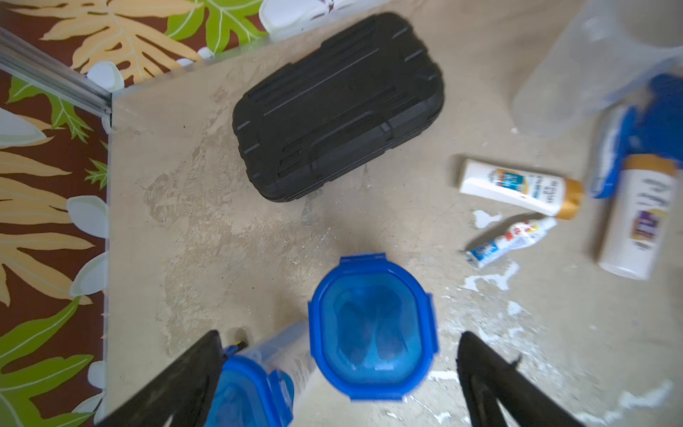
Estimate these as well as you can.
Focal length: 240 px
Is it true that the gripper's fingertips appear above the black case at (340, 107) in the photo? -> no
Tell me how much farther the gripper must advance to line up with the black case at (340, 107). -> 9.1 inches
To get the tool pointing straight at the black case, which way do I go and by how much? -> 0.0 inches to the right / 2.5 inches up
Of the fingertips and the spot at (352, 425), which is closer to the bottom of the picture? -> the spot at (352, 425)
